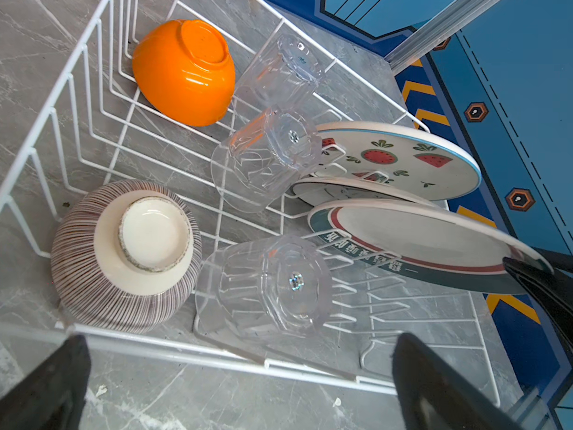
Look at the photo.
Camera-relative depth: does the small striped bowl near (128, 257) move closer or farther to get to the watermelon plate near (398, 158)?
farther
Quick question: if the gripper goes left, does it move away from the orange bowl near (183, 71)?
nope
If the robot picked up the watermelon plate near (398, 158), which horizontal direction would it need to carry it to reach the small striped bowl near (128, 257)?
left
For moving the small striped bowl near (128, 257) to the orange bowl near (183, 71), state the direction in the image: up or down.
up
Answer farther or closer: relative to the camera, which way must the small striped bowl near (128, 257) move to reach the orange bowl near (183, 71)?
farther
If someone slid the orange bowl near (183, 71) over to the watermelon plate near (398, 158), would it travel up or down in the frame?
down
